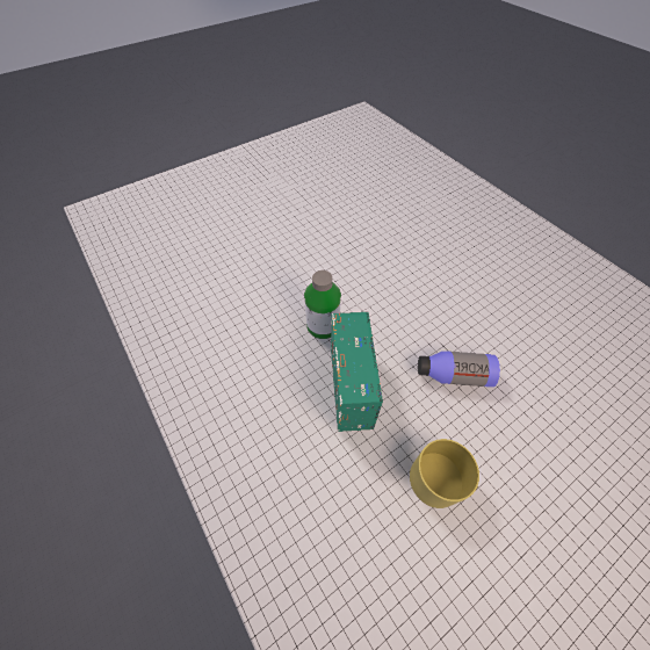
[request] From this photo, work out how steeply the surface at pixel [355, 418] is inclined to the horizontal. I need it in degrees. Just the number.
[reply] 90
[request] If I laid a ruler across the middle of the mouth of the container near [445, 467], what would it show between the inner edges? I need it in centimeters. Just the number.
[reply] 6.8
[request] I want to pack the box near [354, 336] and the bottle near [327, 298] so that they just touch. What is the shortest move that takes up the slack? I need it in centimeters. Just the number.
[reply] 2.4
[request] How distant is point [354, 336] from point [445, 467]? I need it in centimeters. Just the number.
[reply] 21.5
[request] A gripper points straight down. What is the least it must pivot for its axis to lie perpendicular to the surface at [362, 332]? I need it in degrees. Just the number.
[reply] 0
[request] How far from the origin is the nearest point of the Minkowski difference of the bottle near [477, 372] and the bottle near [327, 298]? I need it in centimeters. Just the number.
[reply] 13.9
